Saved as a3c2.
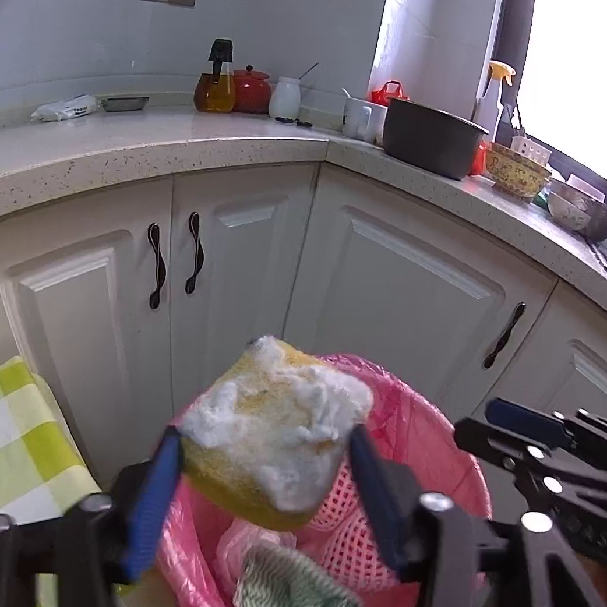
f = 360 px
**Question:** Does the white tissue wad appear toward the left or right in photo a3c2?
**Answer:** Left

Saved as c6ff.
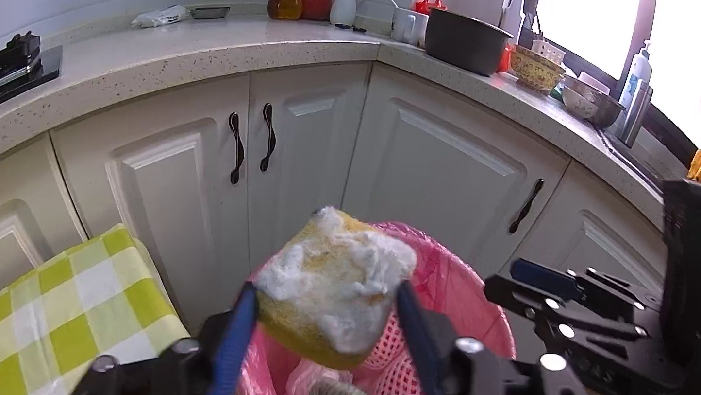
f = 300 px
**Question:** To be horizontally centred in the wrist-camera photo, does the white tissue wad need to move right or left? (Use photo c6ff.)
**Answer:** Right

